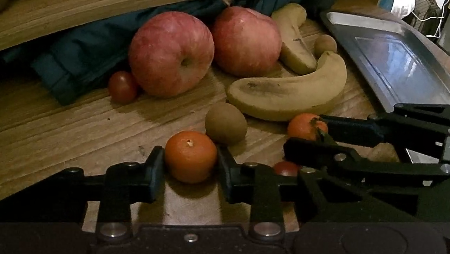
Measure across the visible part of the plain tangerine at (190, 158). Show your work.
Real size ≈ 3.1 cm
Endpoints: (190, 131), (190, 183)
Apparent size = 183 − 131 = 52 px
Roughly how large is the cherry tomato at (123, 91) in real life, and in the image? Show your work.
Real size ≈ 2.6 cm
Endpoints: (123, 70), (123, 104)
Apparent size = 104 − 70 = 34 px
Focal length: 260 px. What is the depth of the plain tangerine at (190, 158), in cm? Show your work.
Distance = focal length × real size / apparent size = 260 × 3.1 / 52 = 15.5 cm
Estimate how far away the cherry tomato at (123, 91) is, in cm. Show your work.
Distance = focal length × real size / apparent size = 260 × 2.6 / 34 = 19.9 cm
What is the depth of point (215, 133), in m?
0.173
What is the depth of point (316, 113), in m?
0.186
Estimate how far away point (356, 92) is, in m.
0.228
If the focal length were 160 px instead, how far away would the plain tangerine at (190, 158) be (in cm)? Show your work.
Distance = focal length × real size / apparent size = 160 × 3.1 / 52 = 9.5 cm
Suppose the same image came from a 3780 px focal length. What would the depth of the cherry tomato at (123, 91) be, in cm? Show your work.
Distance = focal length × real size / apparent size = 3780 × 2.6 / 34 = 289.1 cm
